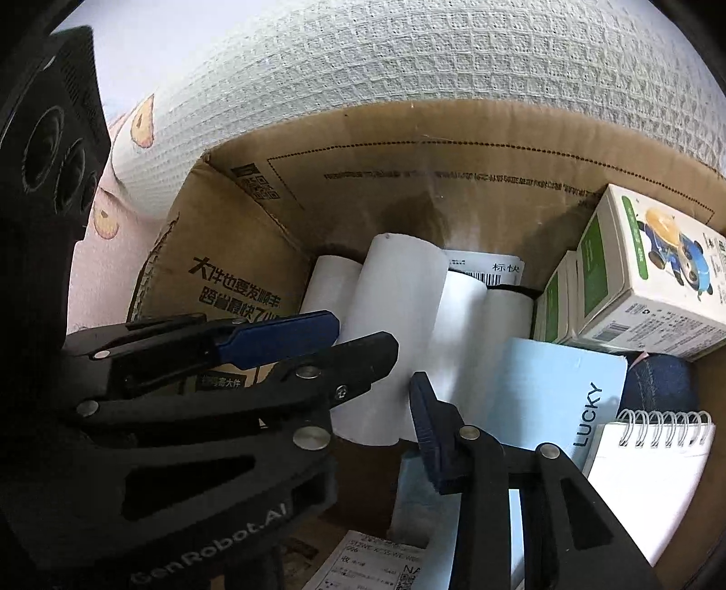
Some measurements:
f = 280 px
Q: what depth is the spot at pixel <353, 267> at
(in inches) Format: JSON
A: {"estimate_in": 7.7}
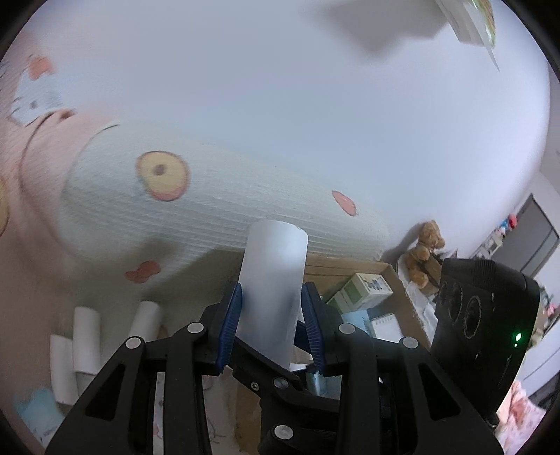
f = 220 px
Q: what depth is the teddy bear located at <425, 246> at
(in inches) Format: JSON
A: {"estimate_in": 26.8}
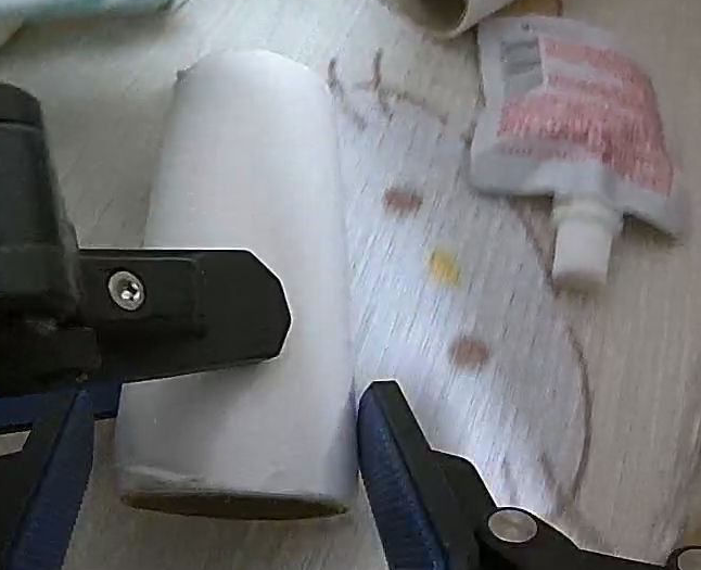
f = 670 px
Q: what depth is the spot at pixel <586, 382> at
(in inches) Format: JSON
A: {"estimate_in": 6.5}
